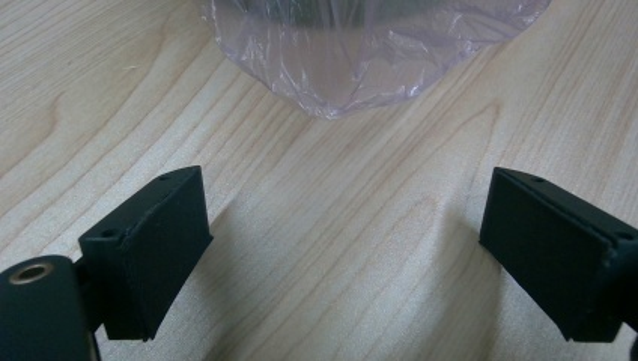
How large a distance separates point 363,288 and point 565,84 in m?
0.112

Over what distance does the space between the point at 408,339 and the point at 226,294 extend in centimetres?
5.2

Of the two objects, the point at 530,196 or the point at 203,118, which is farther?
the point at 203,118

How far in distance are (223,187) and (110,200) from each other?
3.6cm

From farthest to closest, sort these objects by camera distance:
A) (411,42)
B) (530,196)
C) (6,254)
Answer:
(411,42) > (6,254) > (530,196)

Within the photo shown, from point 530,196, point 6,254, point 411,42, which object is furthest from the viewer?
point 411,42

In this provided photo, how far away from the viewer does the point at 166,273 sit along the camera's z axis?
0.072 m

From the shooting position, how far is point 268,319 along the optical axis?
8.9 centimetres

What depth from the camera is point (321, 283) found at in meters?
0.094

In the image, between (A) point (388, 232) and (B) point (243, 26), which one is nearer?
(A) point (388, 232)

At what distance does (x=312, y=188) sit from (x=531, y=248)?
0.202 feet

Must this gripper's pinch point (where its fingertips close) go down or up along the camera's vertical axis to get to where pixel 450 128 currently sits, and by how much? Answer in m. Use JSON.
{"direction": "up", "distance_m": 0.026}

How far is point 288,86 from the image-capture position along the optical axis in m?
0.123

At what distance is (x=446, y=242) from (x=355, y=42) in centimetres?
7.6

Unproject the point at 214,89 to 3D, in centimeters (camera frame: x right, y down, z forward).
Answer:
(-4.0, -3.5, 12.4)

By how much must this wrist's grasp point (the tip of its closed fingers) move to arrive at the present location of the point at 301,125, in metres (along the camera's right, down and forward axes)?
(-0.016, -0.027, 0.003)

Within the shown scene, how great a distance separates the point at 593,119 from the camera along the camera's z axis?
0.119 m

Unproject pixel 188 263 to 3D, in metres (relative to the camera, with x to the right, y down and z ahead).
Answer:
(-0.033, 0.021, 0.081)

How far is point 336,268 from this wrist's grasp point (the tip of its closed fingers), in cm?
2.6

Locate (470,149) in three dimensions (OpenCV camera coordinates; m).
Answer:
(0.052, -0.011, 0.113)

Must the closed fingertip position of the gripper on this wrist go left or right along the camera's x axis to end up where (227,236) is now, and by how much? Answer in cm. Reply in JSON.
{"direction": "left", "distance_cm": 3.7}

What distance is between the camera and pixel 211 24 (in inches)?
5.46

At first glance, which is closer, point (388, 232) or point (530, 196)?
point (530, 196)

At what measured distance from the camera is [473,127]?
0.117 meters

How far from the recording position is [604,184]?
107 mm

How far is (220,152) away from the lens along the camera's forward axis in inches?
4.41
